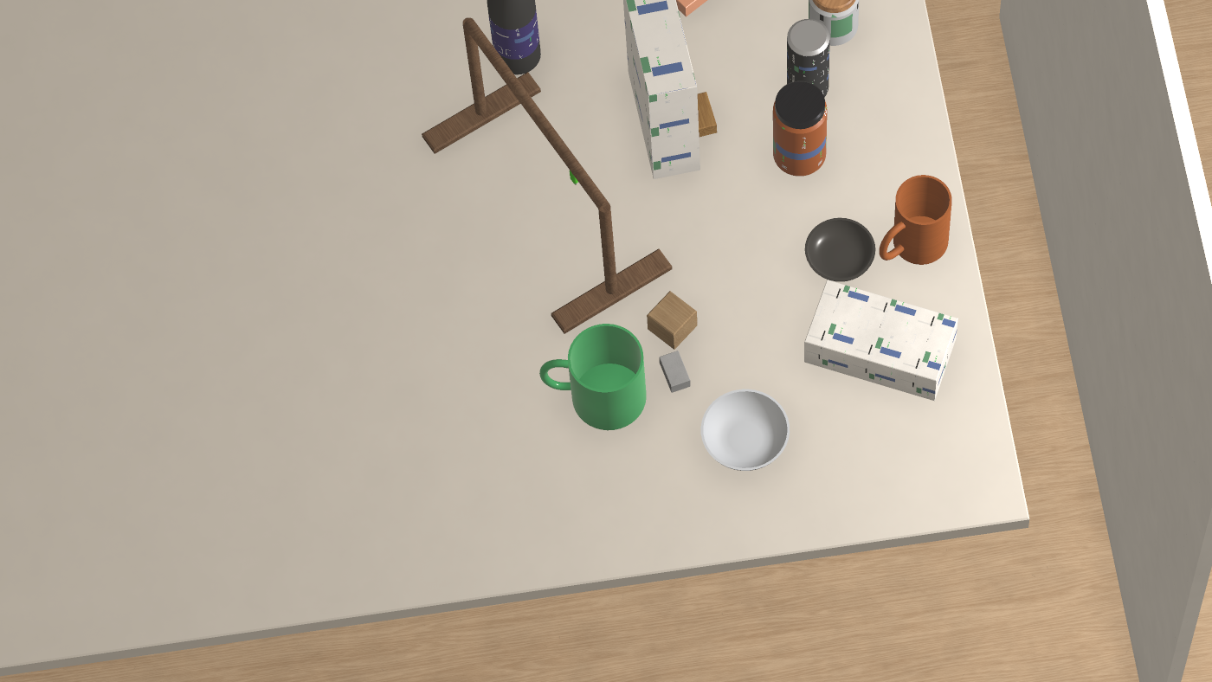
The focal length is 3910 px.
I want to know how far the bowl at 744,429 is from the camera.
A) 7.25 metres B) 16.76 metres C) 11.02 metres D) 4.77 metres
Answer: D) 4.77 metres
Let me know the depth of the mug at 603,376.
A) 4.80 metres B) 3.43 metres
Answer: A) 4.80 metres
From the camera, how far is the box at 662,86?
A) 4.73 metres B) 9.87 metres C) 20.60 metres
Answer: A) 4.73 metres
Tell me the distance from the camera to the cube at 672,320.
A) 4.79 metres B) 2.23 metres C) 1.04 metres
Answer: A) 4.79 metres
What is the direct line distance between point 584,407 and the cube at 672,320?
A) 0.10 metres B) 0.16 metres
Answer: B) 0.16 metres
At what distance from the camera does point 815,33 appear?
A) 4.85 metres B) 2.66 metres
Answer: A) 4.85 metres
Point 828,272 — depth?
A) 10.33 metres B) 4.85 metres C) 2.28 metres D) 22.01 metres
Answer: B) 4.85 metres
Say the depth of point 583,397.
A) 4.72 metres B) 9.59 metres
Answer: A) 4.72 metres
